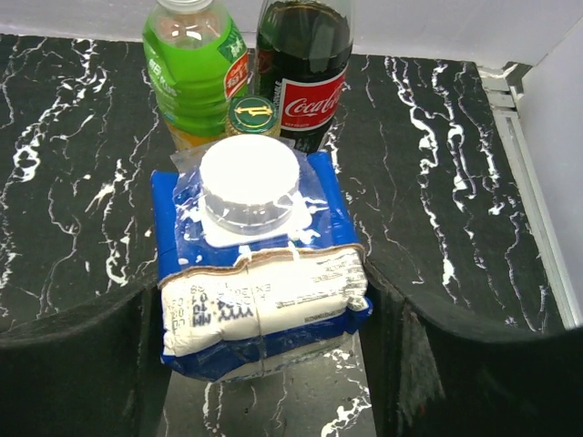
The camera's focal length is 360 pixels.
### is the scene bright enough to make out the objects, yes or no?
yes

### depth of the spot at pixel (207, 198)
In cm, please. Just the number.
10

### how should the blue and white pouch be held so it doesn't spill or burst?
gently, with the cap upright

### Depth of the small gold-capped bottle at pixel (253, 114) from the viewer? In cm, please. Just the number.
18

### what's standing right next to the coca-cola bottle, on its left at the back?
a bottle with a green label

